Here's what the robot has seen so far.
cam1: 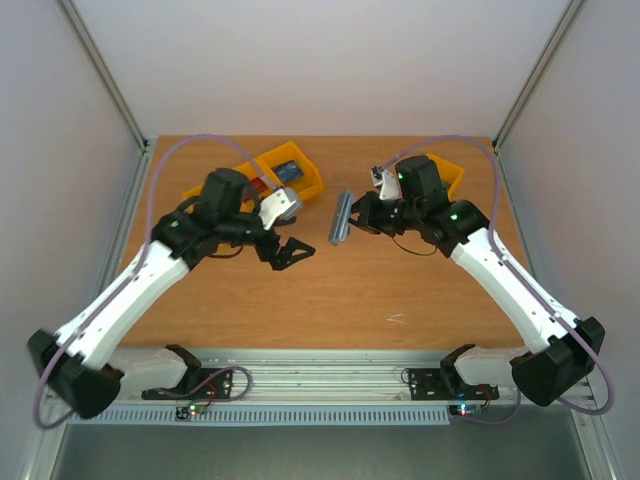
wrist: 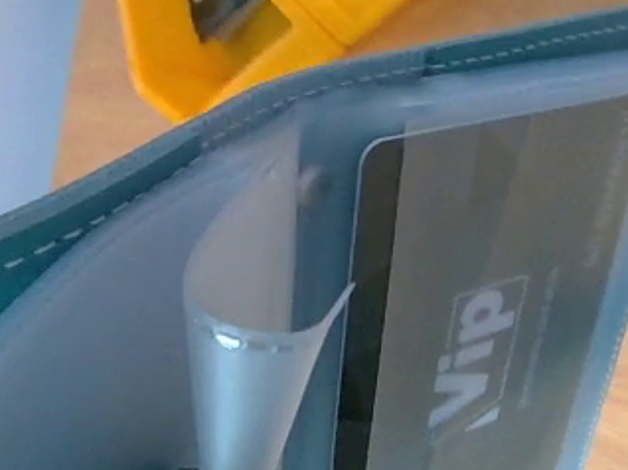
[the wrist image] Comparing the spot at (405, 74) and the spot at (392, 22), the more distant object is the spot at (392, 22).
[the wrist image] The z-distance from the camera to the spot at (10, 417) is 7 cm.
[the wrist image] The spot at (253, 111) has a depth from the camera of 10 cm.
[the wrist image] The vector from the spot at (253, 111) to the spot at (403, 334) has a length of 4 cm.
